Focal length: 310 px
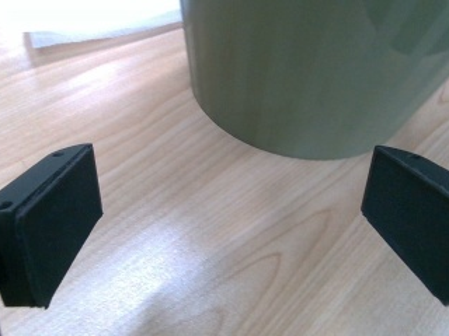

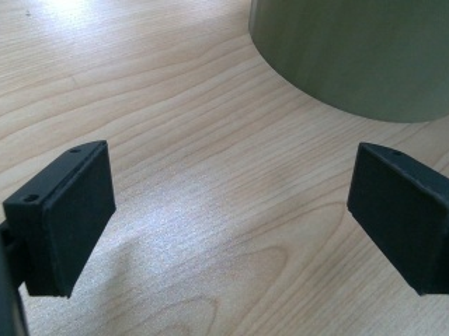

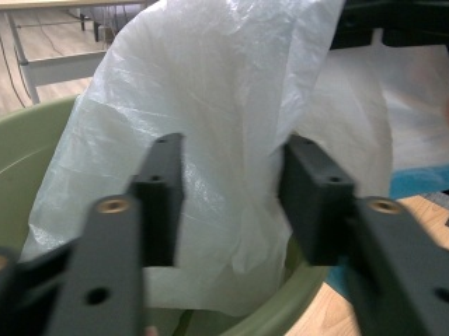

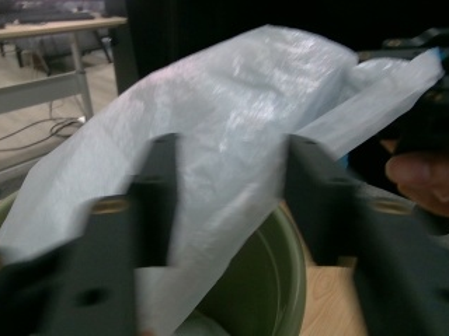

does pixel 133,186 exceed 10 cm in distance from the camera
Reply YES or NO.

NO.

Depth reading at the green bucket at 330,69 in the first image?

About 13.3 cm.

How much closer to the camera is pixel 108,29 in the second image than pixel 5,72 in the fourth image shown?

283.5 cm.

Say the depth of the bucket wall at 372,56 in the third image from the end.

About 14.9 cm.

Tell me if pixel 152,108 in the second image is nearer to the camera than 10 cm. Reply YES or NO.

NO.

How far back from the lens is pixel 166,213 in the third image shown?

About 8.1 cm.

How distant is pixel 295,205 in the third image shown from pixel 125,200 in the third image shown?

About 5.1 cm.

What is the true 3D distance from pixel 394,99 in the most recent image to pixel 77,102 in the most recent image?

About 267.9 cm.

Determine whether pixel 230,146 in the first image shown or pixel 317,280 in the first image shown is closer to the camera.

Pixel 317,280 in the first image shown.

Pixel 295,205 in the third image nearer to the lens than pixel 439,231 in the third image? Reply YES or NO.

YES.

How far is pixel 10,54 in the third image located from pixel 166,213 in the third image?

About 364.6 cm.

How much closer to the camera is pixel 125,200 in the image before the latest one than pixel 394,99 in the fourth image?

5.4 cm.

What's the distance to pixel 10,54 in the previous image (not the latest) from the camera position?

About 286.6 cm.

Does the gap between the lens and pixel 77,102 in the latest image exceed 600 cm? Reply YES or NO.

NO.

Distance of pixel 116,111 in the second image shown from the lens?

About 15.8 cm.

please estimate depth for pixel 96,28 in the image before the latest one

About 349.3 cm.

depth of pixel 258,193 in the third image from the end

About 14.4 cm.

